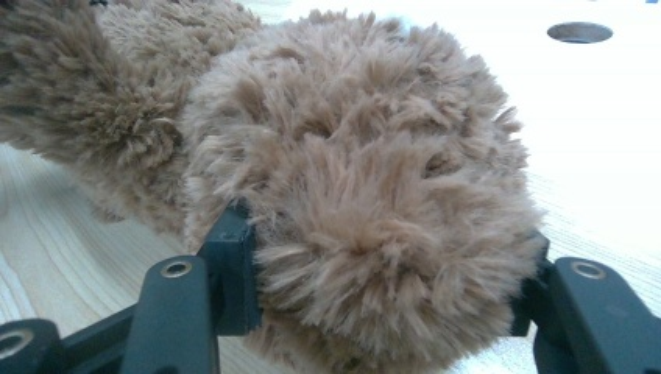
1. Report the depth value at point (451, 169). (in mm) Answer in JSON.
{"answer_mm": 74}
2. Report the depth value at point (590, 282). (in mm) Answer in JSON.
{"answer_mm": 64}
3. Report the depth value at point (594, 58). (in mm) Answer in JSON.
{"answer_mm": 274}
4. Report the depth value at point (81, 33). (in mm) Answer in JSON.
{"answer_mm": 132}
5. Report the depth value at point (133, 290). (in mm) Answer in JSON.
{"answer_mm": 177}
